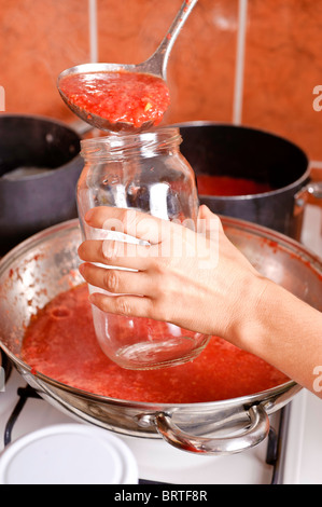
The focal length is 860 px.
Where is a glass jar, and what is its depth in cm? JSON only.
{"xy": [151, 194], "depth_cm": 61.0}
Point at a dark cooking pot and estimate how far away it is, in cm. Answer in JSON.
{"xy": [251, 166], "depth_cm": 85.6}
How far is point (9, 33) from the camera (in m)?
0.885
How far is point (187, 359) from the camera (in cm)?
63.8
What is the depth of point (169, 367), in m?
0.636
